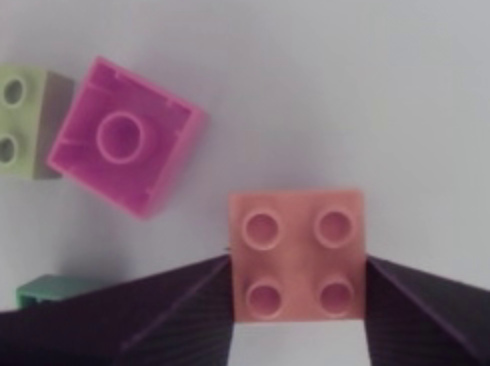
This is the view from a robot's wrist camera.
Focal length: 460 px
If I drew a straight line from the pink brick seen at (x=127, y=137) to the orange brick seen at (x=299, y=255), how long would it be in centimetres?
The pink brick seen at (x=127, y=137) and the orange brick seen at (x=299, y=255) are 5.4 cm apart.
Could you estimate how far the pale green brick seen at (x=13, y=121) is from the camera in centimetres?
Measured from the camera, the pale green brick seen at (x=13, y=121) is 10.8 cm away.
What would you say the width of the orange brick seen at (x=299, y=255) is in centimetres?
The estimated width of the orange brick seen at (x=299, y=255) is 3.0 cm.
